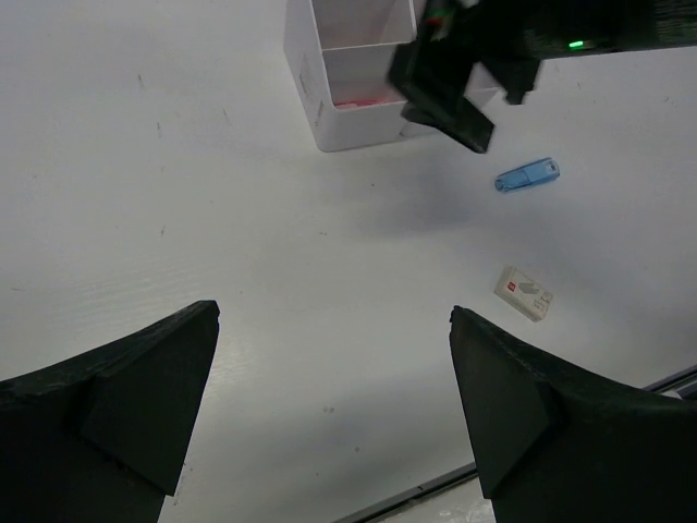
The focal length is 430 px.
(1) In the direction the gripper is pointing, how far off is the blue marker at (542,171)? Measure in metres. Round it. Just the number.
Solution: 0.31
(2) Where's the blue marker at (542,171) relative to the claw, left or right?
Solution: right
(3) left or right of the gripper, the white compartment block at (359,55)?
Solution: right
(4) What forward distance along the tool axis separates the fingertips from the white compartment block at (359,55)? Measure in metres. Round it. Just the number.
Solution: 0.30
